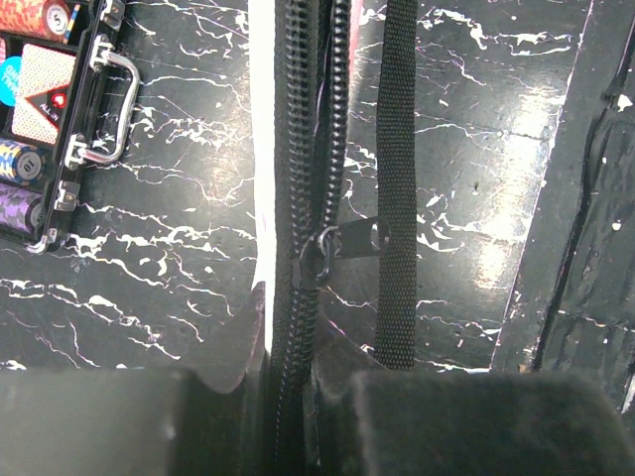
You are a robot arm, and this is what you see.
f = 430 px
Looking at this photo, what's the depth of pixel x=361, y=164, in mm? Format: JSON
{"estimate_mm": 379}
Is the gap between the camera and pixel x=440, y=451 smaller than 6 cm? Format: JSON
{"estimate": true}
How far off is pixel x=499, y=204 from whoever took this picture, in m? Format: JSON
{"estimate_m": 0.361}
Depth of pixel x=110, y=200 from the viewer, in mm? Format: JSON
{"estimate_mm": 418}
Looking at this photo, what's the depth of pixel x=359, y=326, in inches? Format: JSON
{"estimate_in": 14.8}
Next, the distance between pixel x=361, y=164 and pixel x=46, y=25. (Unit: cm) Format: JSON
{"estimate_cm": 32.8}
